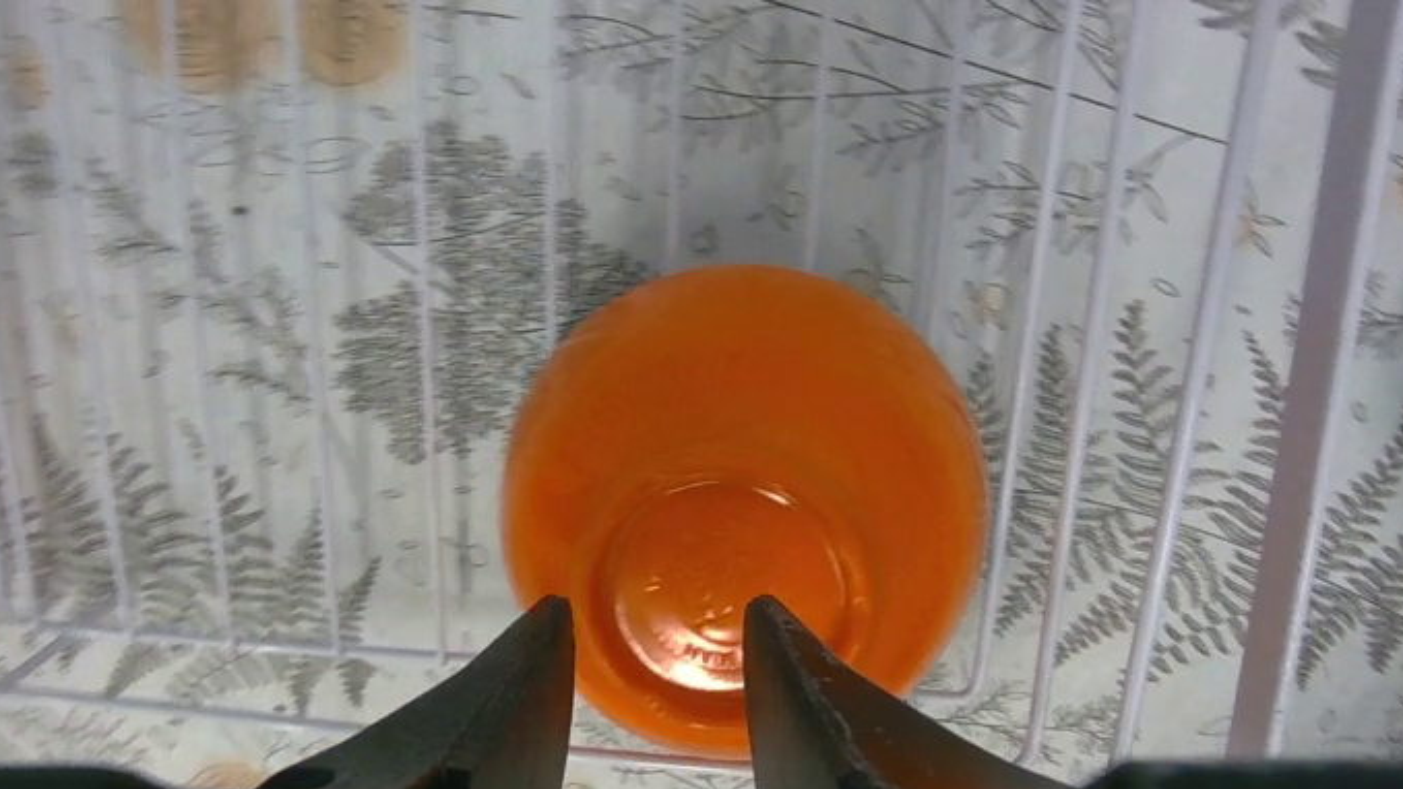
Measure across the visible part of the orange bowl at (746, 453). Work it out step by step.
True span ≈ 9.4 cm
Edge pixels: (515, 589), (967, 412)
Span in the image = √((967 - 515)² + (589 - 412)²) = 485 px
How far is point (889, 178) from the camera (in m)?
0.220
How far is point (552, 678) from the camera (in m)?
0.118
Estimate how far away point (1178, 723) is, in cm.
24.4
